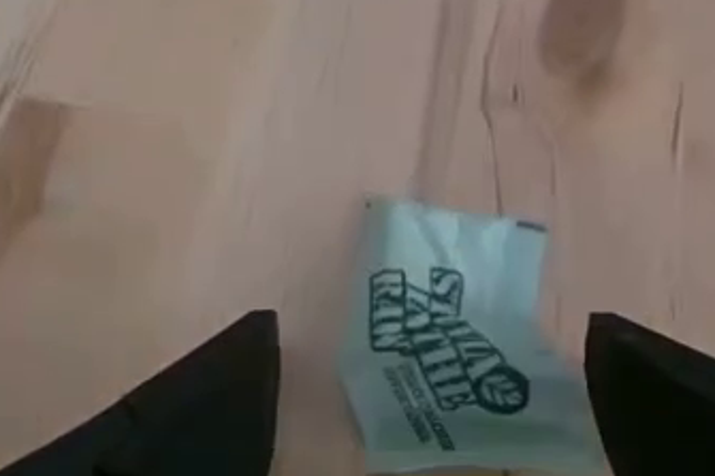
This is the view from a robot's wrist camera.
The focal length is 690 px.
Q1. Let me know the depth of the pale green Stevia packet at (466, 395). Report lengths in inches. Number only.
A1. 4.6

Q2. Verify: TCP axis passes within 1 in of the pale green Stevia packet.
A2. yes

